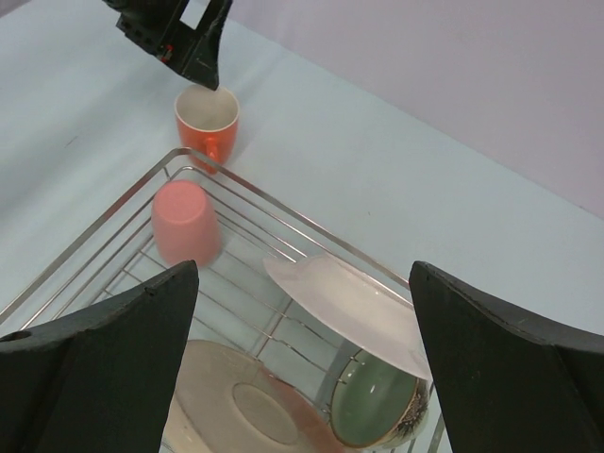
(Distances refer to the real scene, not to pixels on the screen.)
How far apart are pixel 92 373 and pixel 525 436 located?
0.091 m

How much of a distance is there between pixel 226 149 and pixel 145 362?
1.439 feet

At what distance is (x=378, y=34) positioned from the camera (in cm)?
60.1

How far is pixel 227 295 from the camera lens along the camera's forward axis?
1.556ft

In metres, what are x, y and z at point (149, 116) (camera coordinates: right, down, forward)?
(-0.244, -0.175, 0.570)

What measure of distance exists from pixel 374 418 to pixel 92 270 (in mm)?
372

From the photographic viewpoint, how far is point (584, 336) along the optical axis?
77 mm

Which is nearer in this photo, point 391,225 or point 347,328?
point 347,328

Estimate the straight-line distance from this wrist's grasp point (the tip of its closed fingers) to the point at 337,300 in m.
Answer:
0.170

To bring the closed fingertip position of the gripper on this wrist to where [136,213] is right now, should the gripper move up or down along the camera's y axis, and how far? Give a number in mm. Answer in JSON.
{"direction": "up", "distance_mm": 38}

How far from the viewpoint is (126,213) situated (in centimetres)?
49.7

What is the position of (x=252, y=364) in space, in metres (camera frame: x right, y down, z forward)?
(-0.057, 0.143, 0.390)

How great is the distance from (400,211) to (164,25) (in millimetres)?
409

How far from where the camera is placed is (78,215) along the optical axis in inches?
18.97

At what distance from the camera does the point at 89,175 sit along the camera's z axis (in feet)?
1.669

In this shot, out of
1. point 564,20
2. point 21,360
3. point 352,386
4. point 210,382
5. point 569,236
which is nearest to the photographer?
point 21,360

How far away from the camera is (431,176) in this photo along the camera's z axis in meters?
0.636

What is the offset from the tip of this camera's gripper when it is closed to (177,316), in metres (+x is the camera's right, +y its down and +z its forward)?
(-0.043, 0.014, -0.021)

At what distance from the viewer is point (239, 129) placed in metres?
0.595

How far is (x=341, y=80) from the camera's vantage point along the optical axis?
0.690 metres

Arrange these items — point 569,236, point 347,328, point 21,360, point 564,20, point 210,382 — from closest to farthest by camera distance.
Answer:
point 21,360 < point 347,328 < point 210,382 < point 564,20 < point 569,236

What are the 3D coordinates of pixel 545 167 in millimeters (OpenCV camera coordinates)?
(425, -110, 650)

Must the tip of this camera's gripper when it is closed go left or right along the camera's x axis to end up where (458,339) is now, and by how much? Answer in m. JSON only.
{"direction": "right", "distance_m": 0.044}

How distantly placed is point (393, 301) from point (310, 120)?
40.3 cm

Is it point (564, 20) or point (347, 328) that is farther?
point (564, 20)

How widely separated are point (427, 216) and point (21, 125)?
62.2 cm

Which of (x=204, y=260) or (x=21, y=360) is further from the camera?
(x=204, y=260)
